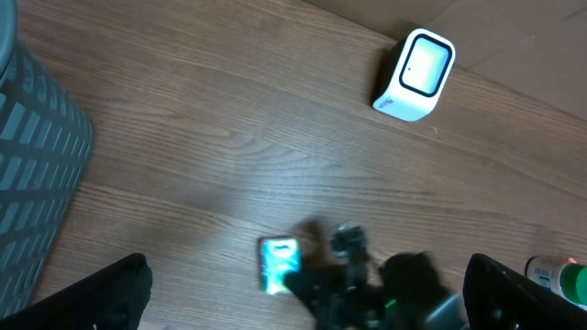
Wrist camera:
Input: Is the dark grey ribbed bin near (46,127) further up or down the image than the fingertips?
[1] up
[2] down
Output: [1]
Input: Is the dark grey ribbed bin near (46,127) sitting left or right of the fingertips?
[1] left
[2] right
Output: [1]
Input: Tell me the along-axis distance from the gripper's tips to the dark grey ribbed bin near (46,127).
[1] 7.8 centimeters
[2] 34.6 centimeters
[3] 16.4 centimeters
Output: [3]
